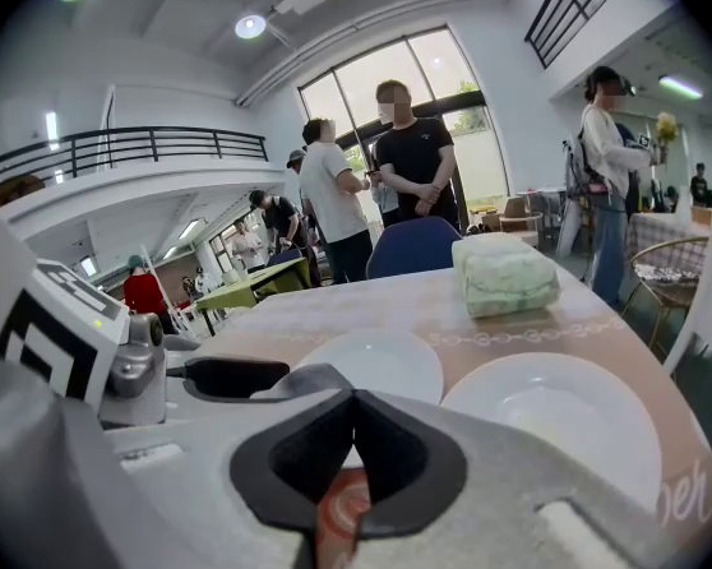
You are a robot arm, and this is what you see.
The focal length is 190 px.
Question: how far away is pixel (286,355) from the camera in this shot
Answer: 23.8 centimeters

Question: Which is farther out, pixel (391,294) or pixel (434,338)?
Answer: Pixel (391,294)

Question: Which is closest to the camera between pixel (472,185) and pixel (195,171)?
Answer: Pixel (195,171)

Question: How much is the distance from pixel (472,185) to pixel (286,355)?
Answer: 404.8 centimeters

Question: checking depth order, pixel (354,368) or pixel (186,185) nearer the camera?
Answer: Pixel (354,368)

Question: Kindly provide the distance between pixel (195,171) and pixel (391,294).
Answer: 384.0 centimeters

